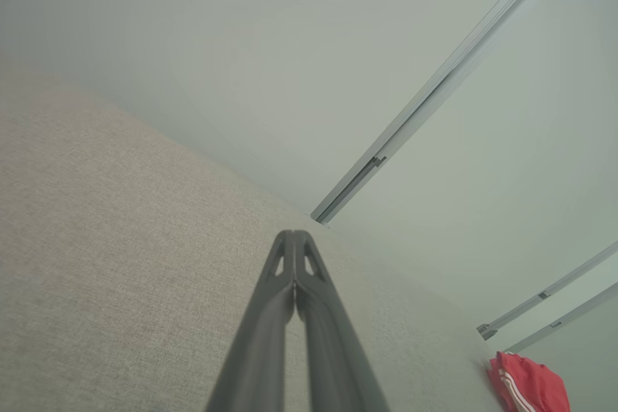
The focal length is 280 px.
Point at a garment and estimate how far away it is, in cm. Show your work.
Pixel: (527, 383)
Edges: (490, 381), (562, 381)
Span in the image = 562 - 490 = 72 px
True span ≈ 11.9 cm
Depth = focal length * true span / span in the image = 280 * 11.9 / 72 = 46.3 cm
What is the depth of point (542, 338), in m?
1.029
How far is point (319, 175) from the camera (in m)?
0.780
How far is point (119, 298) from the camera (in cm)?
19.0
